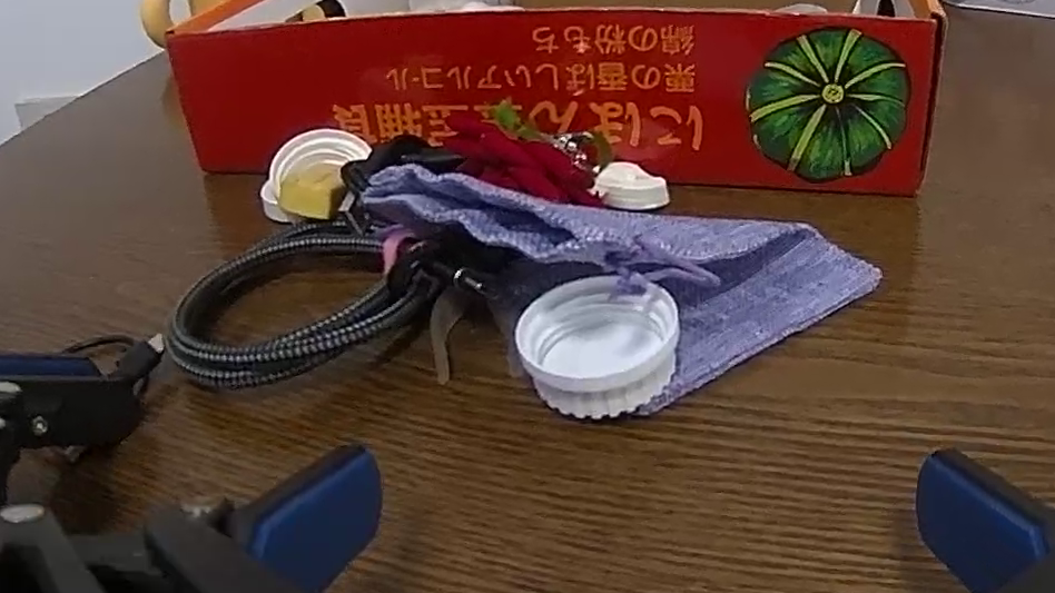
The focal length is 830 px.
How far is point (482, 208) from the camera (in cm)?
21.2
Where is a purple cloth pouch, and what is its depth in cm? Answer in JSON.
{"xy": [746, 283], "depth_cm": 24.5}
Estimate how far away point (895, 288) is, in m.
0.253
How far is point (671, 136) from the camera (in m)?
0.306
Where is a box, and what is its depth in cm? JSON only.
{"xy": [652, 37], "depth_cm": 28.5}
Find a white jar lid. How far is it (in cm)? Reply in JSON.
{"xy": [597, 343], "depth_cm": 20.1}
